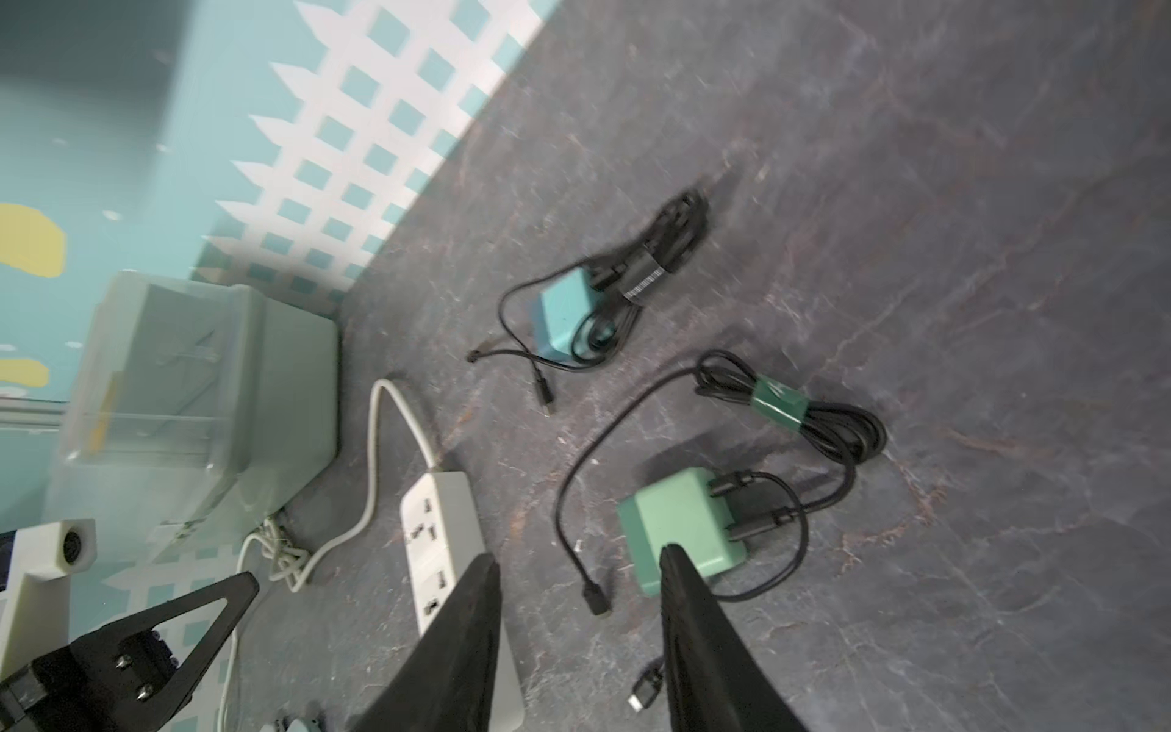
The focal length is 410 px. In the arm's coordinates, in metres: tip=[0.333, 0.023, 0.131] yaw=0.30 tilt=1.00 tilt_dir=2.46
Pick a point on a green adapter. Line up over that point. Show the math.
Green adapter: at (673, 512)
Where the gripper would land: (746, 547)
Gap right in the image ≈ -0.027 m
Gap up in the image ≈ 0.012 m
Image right, in the arm's axes = (cos(yaw), sin(yaw)) = (cos(0.30), sin(0.30)) = (0.955, 0.296)
Image up, in the arm's axes = (-sin(yaw), cos(yaw)) = (-0.296, 0.955)
Move = gap right * image right + gap up * image up = -0.027 * (0.955, 0.296) + 0.012 * (-0.296, 0.955) = (-0.029, 0.003) m
New position = tip + move = (0.333, 0.023) + (-0.029, 0.003) = (0.304, 0.026) m
Length of the move = sqrt((-0.029)^2 + 0.003^2) = 0.029 m
Lined up to begin with (within 0.02 m)? 0.029 >= 0.02, so no
